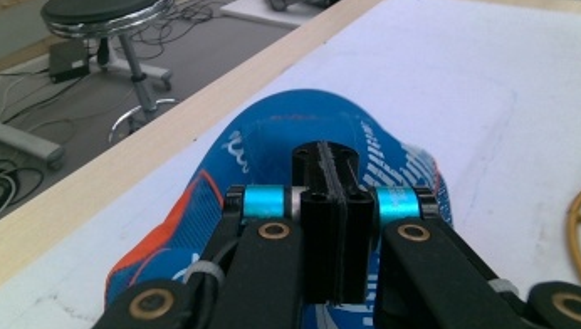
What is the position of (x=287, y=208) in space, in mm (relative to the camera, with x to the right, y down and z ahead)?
(-1, 11, 88)

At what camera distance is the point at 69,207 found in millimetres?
261

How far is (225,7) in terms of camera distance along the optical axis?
7.489ft

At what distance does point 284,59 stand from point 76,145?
1256 mm

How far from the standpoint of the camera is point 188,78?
1.689 m

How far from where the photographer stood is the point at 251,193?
0.090 metres

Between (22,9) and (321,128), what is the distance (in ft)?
5.683

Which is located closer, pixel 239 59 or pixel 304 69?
pixel 304 69

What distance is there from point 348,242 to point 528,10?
489 mm

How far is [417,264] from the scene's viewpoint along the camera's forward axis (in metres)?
0.063

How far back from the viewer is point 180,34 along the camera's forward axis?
6.852 feet

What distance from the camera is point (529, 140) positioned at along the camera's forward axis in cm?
26.8

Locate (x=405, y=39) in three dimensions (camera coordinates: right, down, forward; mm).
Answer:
(128, -140, 405)

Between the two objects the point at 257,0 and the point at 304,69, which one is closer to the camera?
the point at 304,69

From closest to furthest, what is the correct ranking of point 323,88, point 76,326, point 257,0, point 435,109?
point 76,326 → point 435,109 → point 323,88 → point 257,0

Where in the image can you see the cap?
[299, 118]

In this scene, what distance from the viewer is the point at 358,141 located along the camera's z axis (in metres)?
0.130

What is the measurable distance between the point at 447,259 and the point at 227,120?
27.5cm
